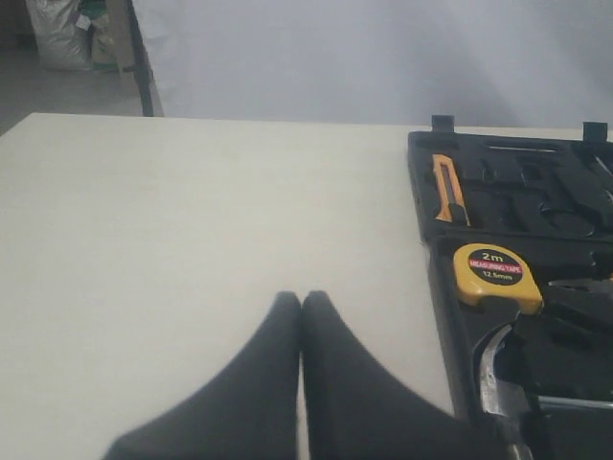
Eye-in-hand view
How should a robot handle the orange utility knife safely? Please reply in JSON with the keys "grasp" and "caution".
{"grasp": "Hold it firmly by the handle", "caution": "Keep the blade retracted and away from people"}

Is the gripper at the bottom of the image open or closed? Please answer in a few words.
It appears closed.

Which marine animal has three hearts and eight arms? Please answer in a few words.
An octopus.

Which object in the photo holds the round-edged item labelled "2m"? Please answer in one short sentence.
The yellow tape measure is in the black tool case.

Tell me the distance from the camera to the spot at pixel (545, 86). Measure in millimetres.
about 687 millimeters

